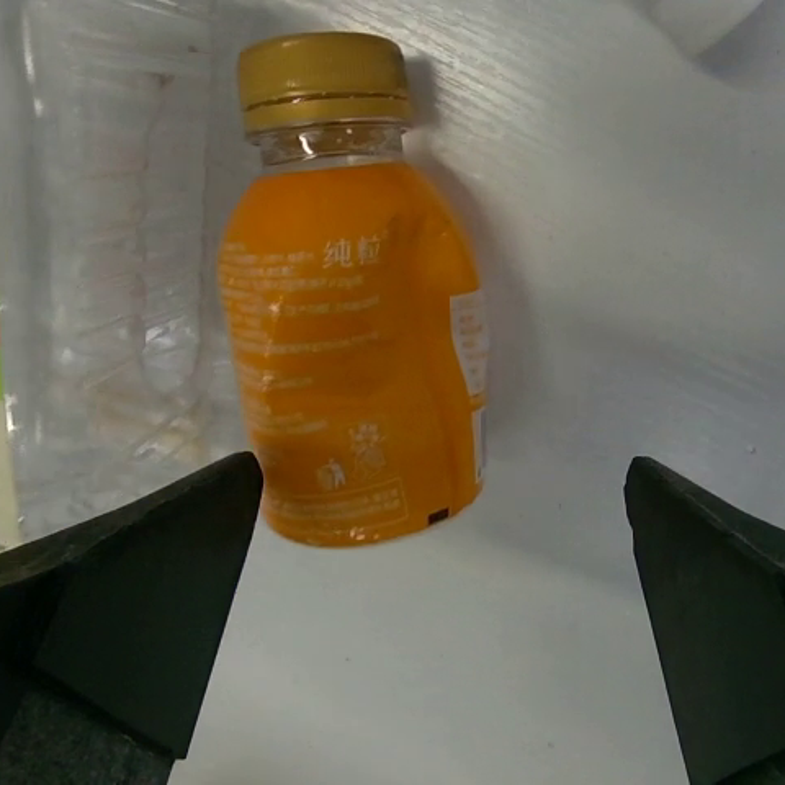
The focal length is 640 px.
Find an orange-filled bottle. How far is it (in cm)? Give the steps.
Pixel: (350, 309)
Edges: (303, 34), (396, 537)
Apparent size = sqrt((396 - 303)^2 + (537 - 34)^2) = 512 px
Actual size: about 11.3 cm
Distance from the camera = focal length * actual size / apparent size = 640 * 11.3 / 512 = 14.1 cm
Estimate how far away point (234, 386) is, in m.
0.210
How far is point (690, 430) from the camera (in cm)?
19.2
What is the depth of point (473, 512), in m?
0.216
